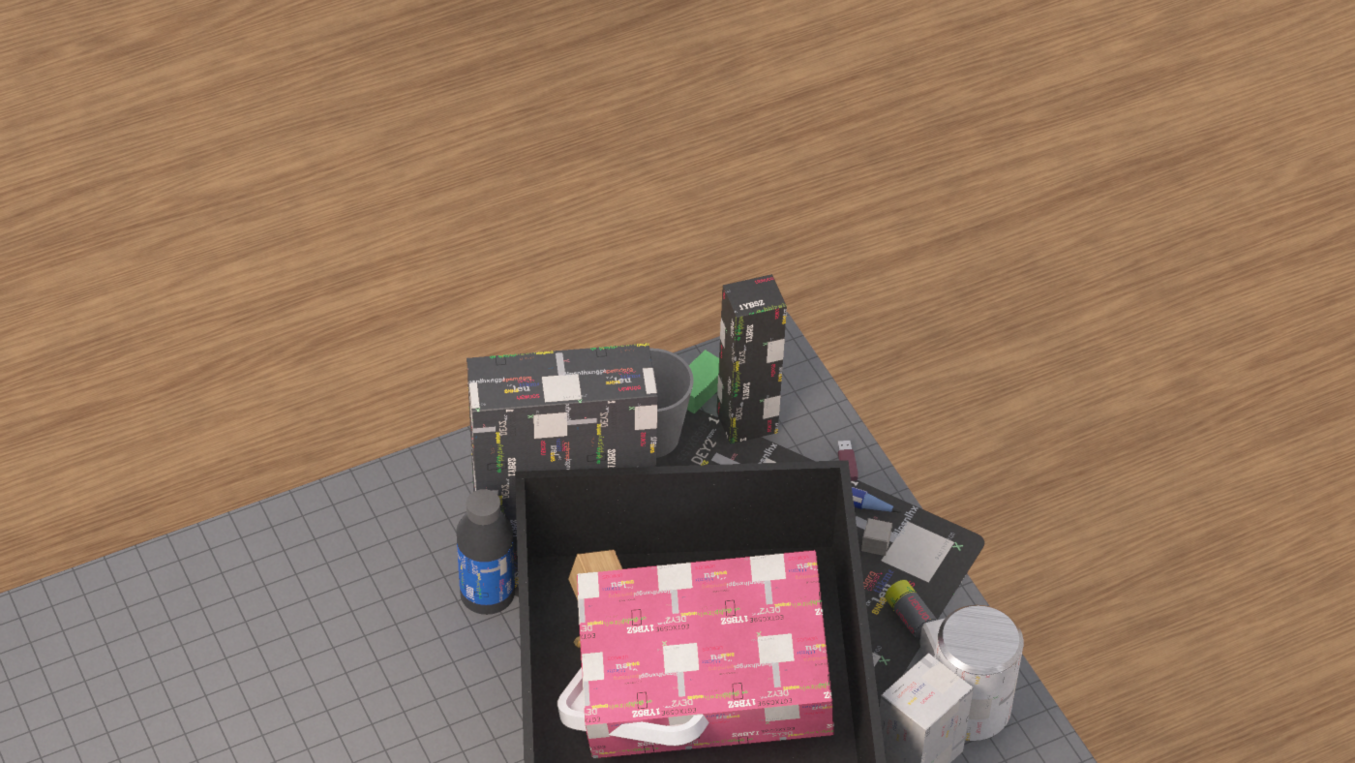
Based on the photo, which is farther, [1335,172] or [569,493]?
[1335,172]

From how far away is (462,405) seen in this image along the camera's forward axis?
12.142 feet

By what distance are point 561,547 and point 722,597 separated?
0.223 metres

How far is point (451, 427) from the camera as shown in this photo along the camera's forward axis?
12.064ft

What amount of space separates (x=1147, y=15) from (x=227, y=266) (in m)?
1.344

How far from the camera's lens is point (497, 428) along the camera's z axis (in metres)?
2.614

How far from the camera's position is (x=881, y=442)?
3.675 metres

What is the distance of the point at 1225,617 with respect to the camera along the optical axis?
3.512 meters

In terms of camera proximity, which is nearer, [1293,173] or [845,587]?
[845,587]

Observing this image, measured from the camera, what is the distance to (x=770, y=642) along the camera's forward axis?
8.337ft

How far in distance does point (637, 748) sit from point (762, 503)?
0.912ft

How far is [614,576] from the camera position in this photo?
8.499ft

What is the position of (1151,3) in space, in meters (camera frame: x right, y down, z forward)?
(0.671, -0.536, 4.210)

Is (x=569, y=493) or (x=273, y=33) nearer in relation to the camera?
(x=569, y=493)

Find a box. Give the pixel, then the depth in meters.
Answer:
(559, 414), 2.610 meters

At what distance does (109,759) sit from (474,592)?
35.3 cm

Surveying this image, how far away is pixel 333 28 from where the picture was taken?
13.590 feet

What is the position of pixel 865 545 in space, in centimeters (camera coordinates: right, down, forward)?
(17.4, 15.2, 275.1)
